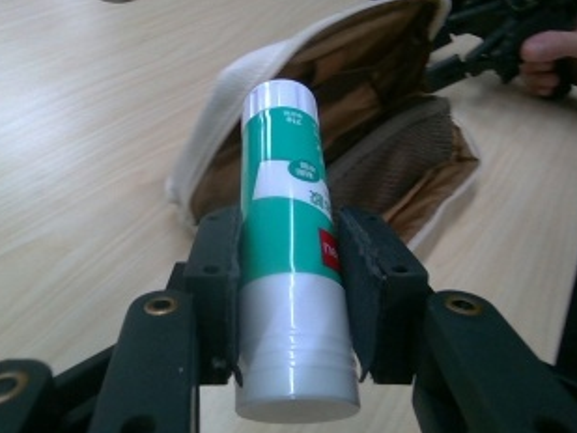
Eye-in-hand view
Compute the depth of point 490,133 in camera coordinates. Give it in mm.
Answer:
370 mm
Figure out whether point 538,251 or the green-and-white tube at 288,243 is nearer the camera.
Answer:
The green-and-white tube at 288,243
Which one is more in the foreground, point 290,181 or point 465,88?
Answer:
Point 290,181
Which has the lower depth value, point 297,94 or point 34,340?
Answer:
Point 297,94
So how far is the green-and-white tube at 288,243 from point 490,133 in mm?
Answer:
338 mm
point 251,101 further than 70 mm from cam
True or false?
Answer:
True
